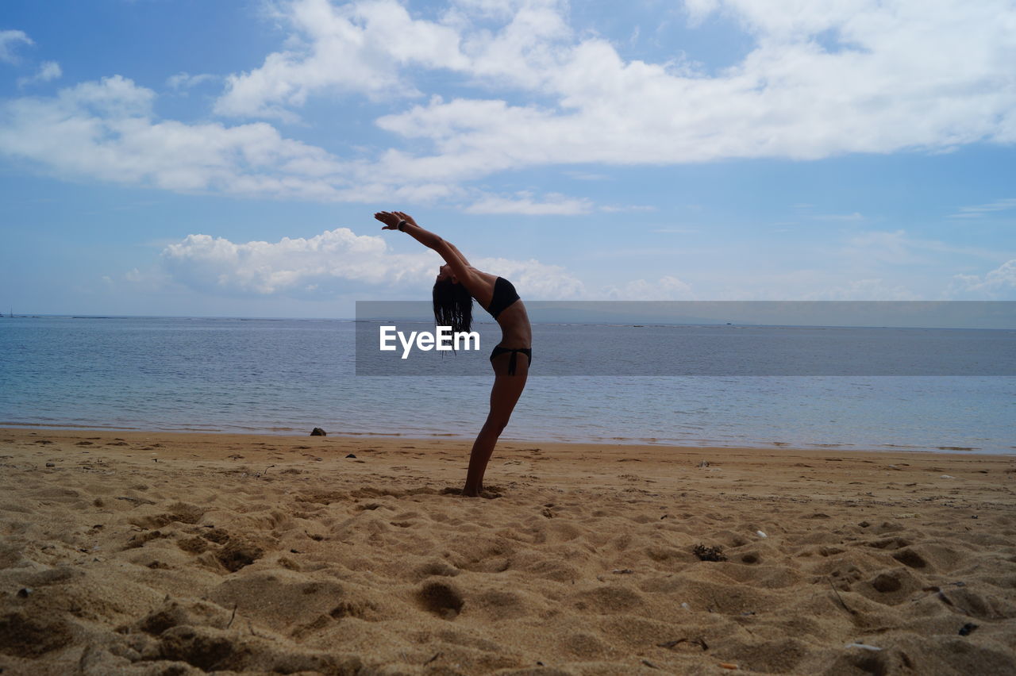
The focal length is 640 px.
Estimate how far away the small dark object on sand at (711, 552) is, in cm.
378.1
